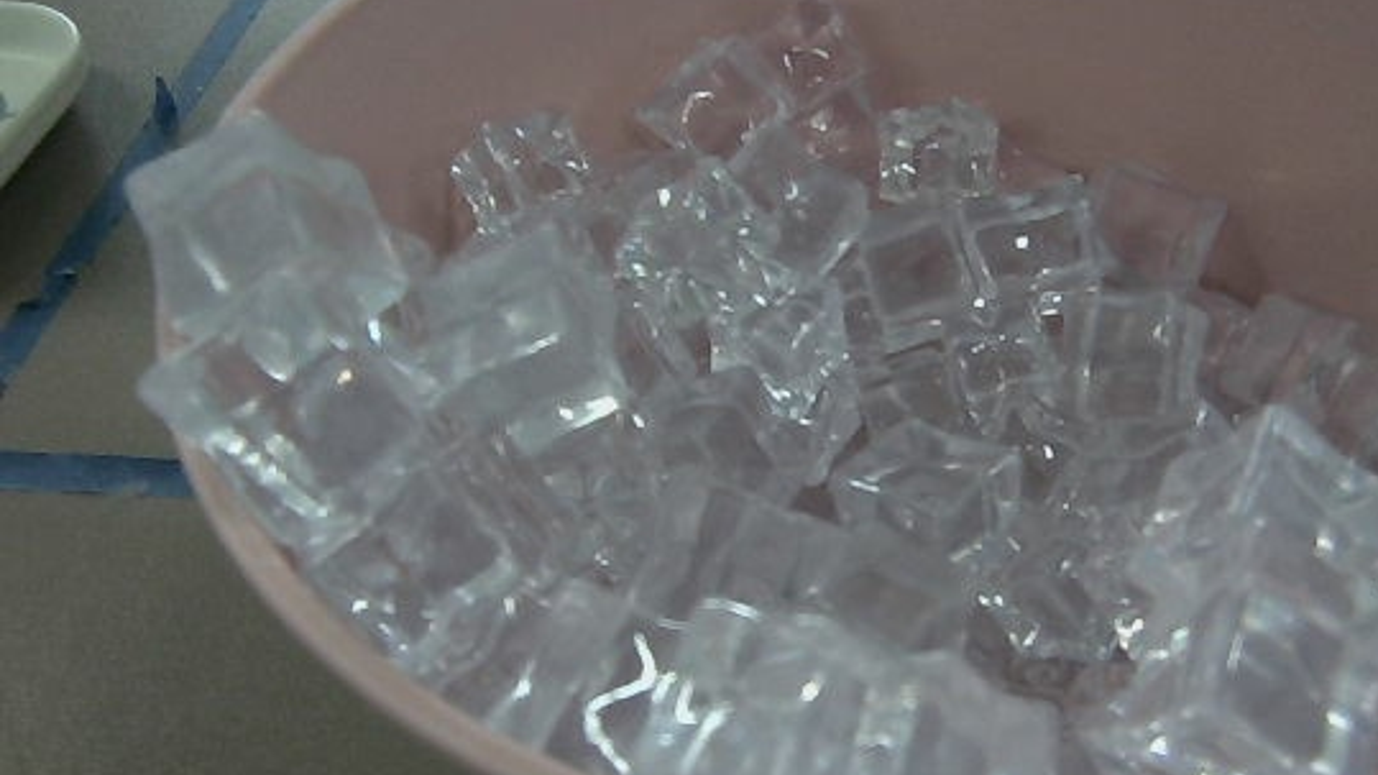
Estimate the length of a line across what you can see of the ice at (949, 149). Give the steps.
True size ≈ 2.3 cm
Edge pixels: (881, 152), (996, 148)
Apparent size = √((996 − 881)² + (152 − 148)²) = 115 px
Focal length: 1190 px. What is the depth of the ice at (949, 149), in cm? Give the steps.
Depth = focal length × true size / apparent size = 1190 × 2.3 / 115 = 23.8 cm
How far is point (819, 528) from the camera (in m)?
0.169
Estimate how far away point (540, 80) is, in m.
0.222
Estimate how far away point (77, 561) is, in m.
0.234
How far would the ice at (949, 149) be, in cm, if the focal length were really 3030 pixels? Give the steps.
Depth = focal length × true size / apparent size = 3030 × 2.3 / 115 = 60.6 cm
